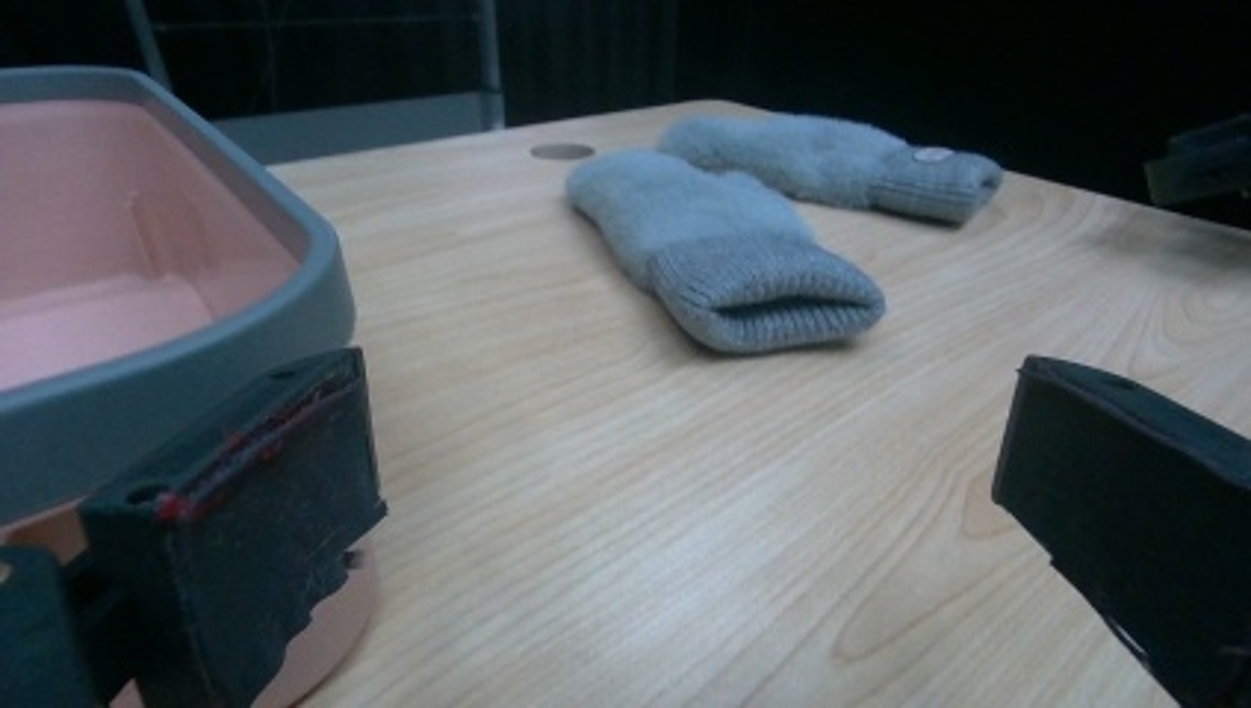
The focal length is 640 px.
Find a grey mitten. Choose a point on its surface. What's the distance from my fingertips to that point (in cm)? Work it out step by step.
Where the fingertips would meet: pixel (680, 396), depth ≈ 11.4 cm
Grey mitten: pixel (836, 163), depth ≈ 40.0 cm
Ahead = object depth - fingertip depth = 40.0 - 11.4 = 28.6 cm
Right of the fingertips ≈ 12.2 cm
Down from the fingertips ≈ -12.7 cm
Straight-line distance = √(ahead² + right² + down²) = √(28.6² + 12.2² + (-12.7)²) = 33.6 cm
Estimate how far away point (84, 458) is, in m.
0.079
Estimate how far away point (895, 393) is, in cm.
23.5
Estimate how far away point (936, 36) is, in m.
0.658
